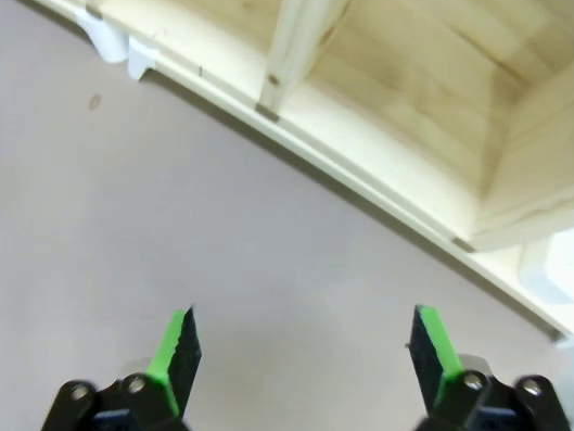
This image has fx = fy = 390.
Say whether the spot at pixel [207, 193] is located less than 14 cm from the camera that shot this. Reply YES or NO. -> NO.
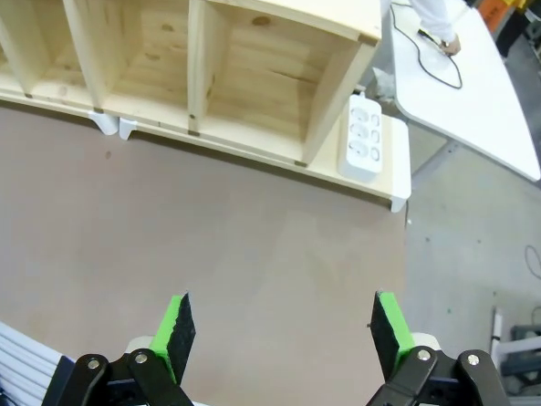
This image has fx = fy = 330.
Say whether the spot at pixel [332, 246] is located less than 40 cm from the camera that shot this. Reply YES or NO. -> NO.
